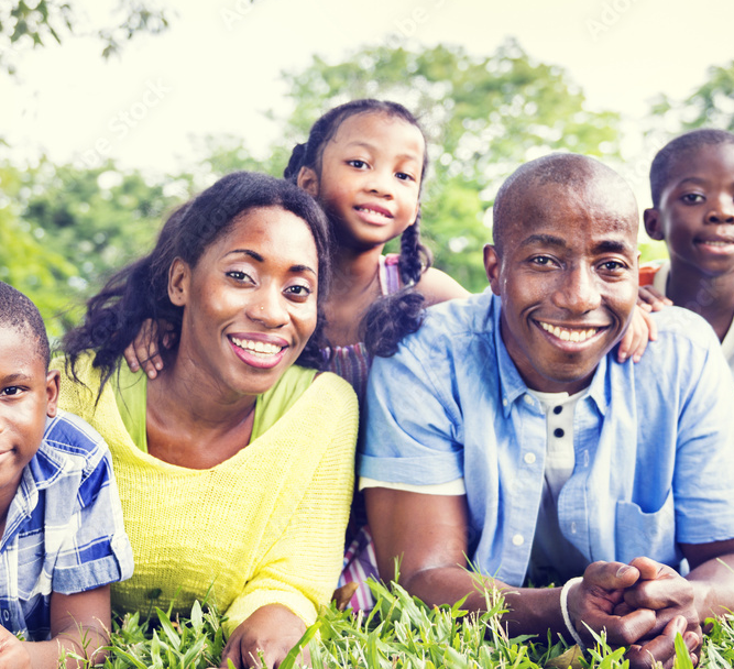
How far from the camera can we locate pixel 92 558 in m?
2.35

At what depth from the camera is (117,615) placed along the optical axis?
8.94 ft

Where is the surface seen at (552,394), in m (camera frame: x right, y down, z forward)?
(0.63, 0.20, 2.75)

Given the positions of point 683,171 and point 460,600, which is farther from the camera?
point 683,171

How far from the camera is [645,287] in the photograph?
3.39m

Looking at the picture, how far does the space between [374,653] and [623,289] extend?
131cm

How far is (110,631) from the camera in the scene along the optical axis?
8.00 ft

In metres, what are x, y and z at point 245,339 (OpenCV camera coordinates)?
(-0.39, 0.02, 2.58)

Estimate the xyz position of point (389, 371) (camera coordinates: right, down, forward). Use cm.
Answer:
(8, 13, 282)

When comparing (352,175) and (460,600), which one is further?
(352,175)

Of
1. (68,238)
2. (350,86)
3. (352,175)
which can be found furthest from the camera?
(68,238)

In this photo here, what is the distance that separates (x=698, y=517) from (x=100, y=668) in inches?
73.4

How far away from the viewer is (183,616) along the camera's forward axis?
2.68 metres

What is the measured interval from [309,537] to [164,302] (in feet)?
3.17

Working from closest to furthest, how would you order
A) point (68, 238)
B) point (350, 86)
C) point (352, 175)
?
point (352, 175)
point (350, 86)
point (68, 238)

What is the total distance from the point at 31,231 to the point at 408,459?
1814 cm

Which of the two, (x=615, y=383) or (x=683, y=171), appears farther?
(x=683, y=171)

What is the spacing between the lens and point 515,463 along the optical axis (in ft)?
8.89

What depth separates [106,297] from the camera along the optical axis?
304 cm

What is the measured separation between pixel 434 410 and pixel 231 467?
693mm

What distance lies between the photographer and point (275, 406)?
277 centimetres

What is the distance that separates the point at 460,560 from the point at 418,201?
163 cm

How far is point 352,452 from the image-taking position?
2780 mm
